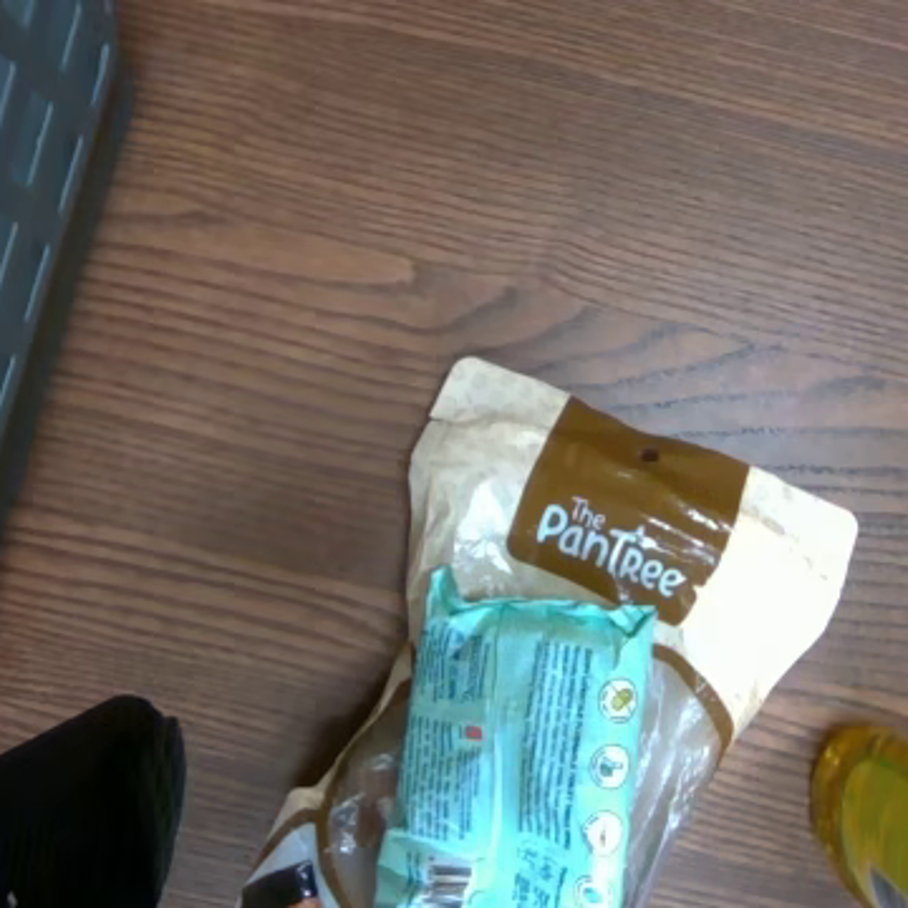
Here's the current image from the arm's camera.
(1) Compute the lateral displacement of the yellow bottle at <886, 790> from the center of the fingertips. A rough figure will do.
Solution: 0.11 meters to the right
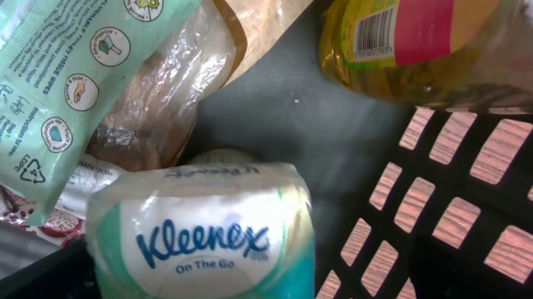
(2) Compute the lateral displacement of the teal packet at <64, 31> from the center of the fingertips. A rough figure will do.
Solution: 0.07 meters to the left
